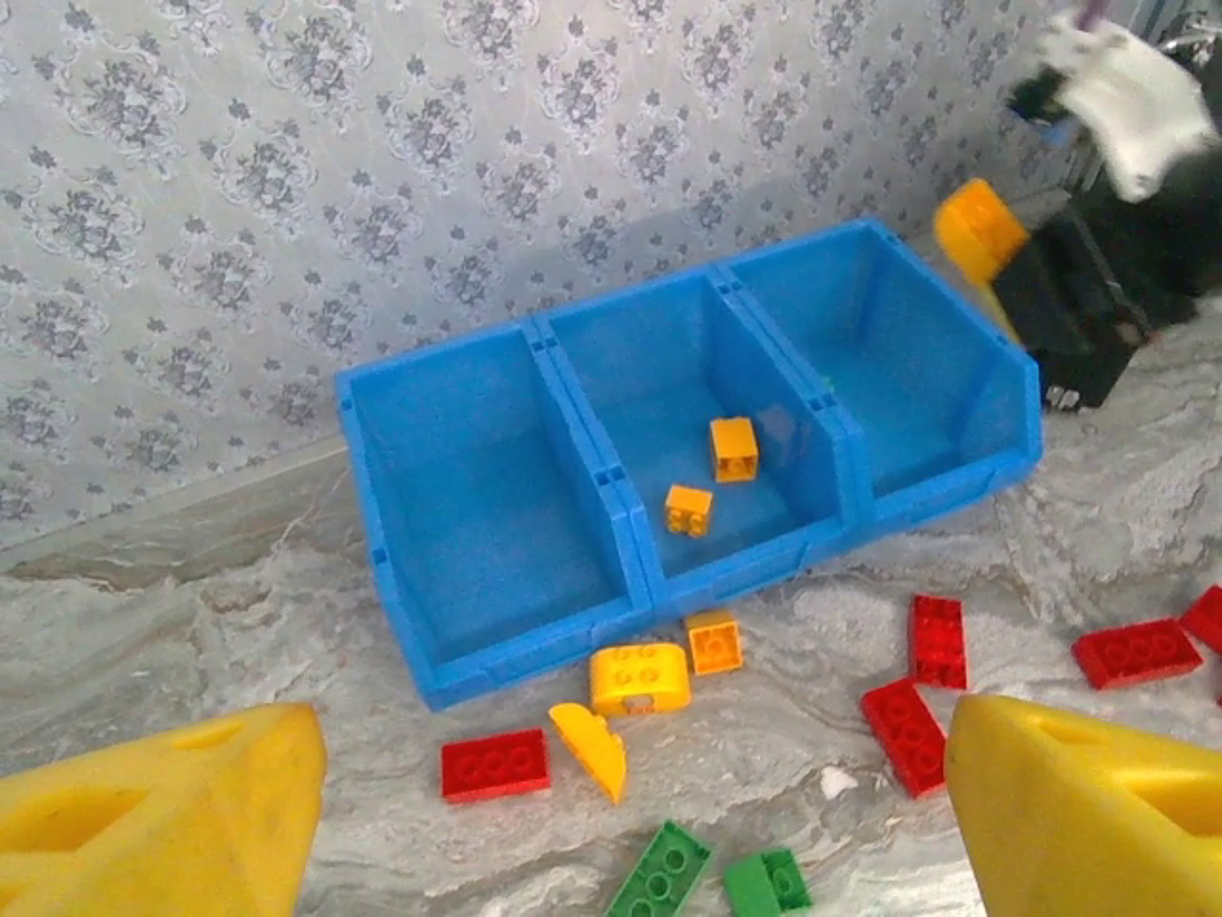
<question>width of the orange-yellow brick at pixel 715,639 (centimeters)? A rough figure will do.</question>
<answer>3 centimeters</answer>
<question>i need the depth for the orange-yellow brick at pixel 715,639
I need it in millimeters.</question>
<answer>496 millimeters</answer>
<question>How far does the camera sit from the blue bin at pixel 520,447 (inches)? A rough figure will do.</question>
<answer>25 inches</answer>
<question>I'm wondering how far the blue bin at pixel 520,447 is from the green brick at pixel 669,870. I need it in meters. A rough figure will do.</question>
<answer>0.34 meters</answer>
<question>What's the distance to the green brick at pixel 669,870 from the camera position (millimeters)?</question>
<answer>410 millimeters</answer>
